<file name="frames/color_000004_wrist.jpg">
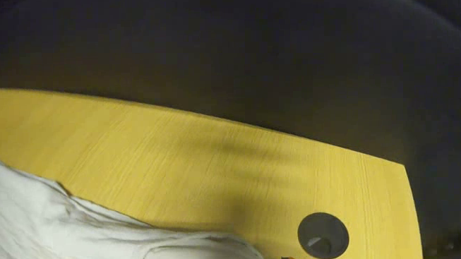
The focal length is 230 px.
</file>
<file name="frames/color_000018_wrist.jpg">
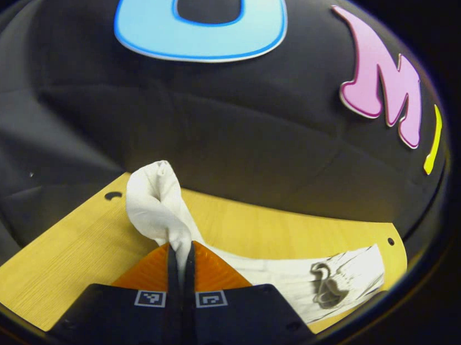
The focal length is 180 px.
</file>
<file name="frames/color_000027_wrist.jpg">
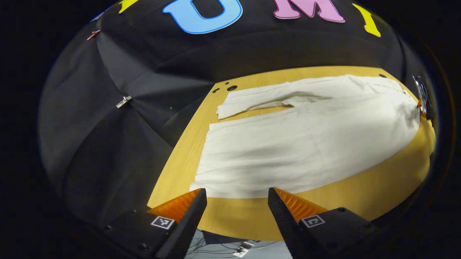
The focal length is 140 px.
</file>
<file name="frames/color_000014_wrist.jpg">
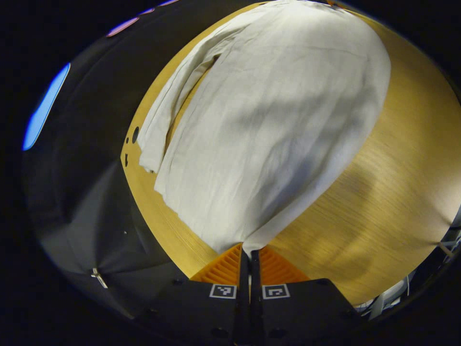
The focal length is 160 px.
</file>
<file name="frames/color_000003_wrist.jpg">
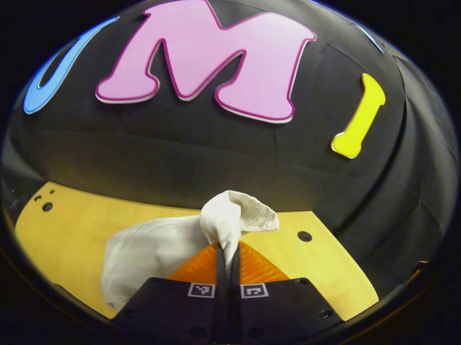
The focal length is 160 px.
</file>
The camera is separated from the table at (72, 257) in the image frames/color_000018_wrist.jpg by 168 mm.
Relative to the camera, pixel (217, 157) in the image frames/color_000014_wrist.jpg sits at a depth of 162 mm.
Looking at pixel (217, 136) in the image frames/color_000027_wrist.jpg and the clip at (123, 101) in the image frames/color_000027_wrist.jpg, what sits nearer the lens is pixel (217, 136) in the image frames/color_000027_wrist.jpg.
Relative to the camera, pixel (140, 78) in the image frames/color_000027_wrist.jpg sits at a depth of 624 mm.
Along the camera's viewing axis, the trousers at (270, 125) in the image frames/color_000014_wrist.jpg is 127 mm out.
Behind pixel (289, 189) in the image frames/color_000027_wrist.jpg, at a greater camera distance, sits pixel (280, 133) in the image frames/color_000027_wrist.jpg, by 107 mm.
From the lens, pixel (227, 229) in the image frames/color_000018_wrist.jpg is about 371 mm away.
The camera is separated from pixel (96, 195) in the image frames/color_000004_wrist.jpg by 220 mm.
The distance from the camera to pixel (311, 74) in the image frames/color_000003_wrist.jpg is 191 mm.
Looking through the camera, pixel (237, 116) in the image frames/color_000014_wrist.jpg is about 151 mm away.
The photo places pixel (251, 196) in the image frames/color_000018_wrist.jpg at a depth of 447 mm.
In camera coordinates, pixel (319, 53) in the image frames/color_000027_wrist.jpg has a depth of 429 mm.
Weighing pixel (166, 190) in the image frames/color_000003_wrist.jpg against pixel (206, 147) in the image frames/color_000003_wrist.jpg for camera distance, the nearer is pixel (206, 147) in the image frames/color_000003_wrist.jpg.
